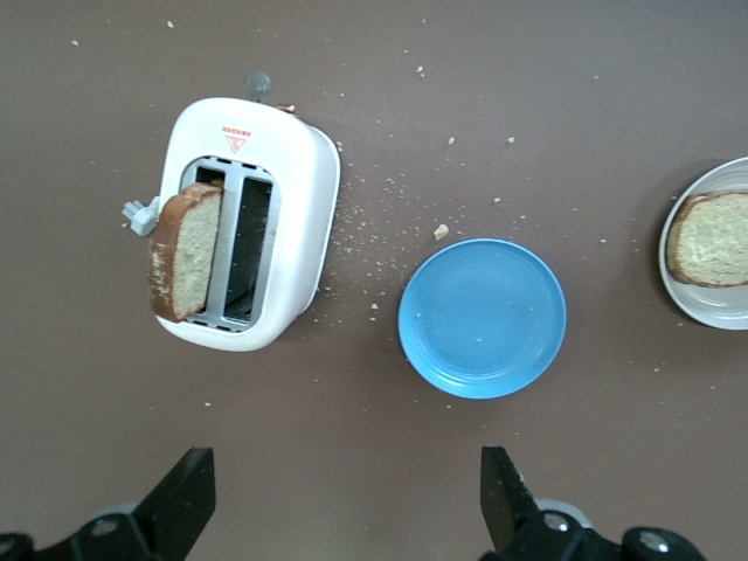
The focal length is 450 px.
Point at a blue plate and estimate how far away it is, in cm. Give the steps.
Position in the image: (482, 320)
Opposite edges: (399, 318), (566, 318)
Apparent size = 566 - 399 = 167 px
Real size: about 19.8 cm
Depth = focal length * real size / apparent size = 450 * 19.8 / 167 = 53.4 cm
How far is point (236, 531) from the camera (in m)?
0.641
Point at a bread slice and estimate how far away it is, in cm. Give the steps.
Position in the image: (182, 244)
Opposite edges: (170, 320), (193, 184)
Apparent size = sqrt((193 - 170)^2 + (320 - 184)^2) = 138 px
Real size: about 10.7 cm
Depth = focal length * real size / apparent size = 450 * 10.7 / 138 = 34.9 cm
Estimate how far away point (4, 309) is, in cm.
58.6
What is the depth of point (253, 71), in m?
0.515
